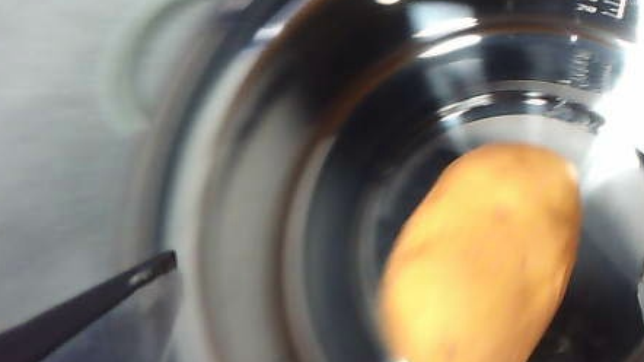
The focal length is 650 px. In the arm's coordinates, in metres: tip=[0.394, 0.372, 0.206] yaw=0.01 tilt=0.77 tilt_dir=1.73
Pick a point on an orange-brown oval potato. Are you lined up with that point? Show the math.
Orange-brown oval potato: pixel (483, 264)
Spot straight below the gripper: (447, 320)
Offset right in the picture ≈ 0.011 m
Offset up in the picture ≈ 0.017 m
Picture right, in the arm's axes = (cos(yaw), sin(yaw)) = (cos(0.01), sin(0.01)) = (1.000, 0.010)
Picture up, in the arm's axes = (-sin(yaw), cos(yaw)) = (-0.010, 1.000)
Move = offset right * picture right + offset up * picture up = 0.011 * (1.000, 0.010) + 0.017 * (-0.010, 1.000) = (0.011, 0.017) m
Goal = tip + move = (0.394, 0.372) + (0.011, 0.017) = (0.405, 0.389) m
Distance to move = sqrt(0.011^2 + 0.017^2) = 0.02025 m
Lined up (within 0.02 m)? 0.02025 >= 0.02, so no
